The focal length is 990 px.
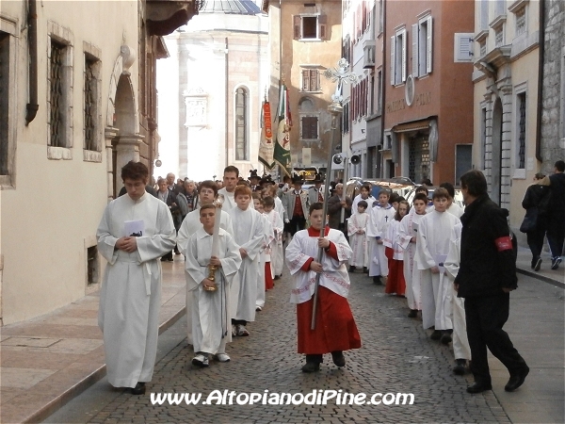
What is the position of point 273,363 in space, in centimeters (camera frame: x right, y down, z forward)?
(-9, 146, 961)

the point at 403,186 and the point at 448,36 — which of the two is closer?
the point at 403,186

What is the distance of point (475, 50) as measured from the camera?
96.8 feet

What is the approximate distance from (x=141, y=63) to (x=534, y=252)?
9857mm

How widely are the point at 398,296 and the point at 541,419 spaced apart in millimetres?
8167

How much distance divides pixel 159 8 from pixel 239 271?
13.7 meters

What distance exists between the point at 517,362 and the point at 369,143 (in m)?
35.5

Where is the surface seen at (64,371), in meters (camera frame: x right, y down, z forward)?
(-1.89, 1.38, 8.59)

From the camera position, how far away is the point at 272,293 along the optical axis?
16.2 metres

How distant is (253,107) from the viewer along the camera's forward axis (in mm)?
64250

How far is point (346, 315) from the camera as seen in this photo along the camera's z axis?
360 inches

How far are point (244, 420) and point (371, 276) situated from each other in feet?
36.0

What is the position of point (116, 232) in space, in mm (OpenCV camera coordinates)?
(-1425, 174, 8508)

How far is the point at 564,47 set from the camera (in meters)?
20.3

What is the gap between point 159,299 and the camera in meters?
8.64

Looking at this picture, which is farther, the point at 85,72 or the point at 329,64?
the point at 329,64

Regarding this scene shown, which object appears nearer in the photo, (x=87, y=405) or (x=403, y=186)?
(x=87, y=405)

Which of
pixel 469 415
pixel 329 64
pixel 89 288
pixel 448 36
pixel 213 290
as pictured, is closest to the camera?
pixel 469 415

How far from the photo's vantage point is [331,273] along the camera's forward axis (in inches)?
363

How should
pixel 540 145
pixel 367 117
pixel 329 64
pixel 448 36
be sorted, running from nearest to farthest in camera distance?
pixel 540 145, pixel 448 36, pixel 367 117, pixel 329 64

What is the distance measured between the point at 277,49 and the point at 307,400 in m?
56.2

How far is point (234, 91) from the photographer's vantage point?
210ft

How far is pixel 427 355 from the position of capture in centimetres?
1004
